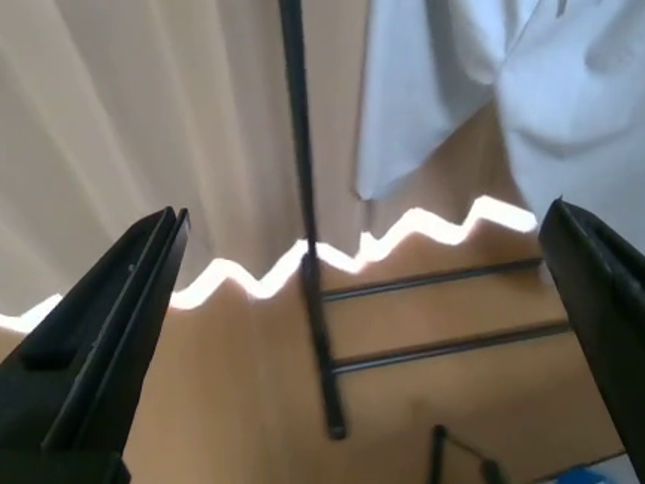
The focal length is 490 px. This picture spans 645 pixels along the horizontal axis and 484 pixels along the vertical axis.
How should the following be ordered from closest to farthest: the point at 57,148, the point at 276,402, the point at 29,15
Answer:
the point at 29,15 → the point at 57,148 → the point at 276,402

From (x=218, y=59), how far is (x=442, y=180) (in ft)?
1.762

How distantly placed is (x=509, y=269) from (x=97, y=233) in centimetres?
90.2

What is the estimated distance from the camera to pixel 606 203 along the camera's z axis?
0.617 meters

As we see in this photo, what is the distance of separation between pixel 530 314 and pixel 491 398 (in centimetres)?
22.1

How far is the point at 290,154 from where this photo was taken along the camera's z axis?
0.928 m

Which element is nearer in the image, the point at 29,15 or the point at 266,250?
the point at 29,15

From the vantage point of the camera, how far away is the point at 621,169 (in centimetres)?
57.9

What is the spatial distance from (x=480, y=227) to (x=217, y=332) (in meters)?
0.674

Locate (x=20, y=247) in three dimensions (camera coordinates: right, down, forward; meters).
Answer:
(-0.575, 0.010, 0.929)

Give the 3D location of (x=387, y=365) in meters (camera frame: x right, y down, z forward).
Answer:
(0.135, 0.260, 1.034)

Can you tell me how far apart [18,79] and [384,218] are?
0.710 m

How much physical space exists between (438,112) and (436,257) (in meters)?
0.459

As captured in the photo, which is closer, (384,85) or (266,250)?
(384,85)

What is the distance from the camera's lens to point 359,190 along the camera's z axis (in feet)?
2.900

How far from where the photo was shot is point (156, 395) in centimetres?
102.8

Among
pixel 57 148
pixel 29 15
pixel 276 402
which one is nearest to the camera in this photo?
pixel 29 15

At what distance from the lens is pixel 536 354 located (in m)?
1.028

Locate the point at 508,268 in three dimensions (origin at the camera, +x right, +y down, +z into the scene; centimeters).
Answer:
(43.3, 6.1, 114.6)

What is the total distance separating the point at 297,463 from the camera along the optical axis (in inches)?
37.00

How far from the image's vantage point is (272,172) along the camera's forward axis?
3.039 ft

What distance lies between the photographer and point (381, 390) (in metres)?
1.005

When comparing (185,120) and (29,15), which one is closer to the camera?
(29,15)
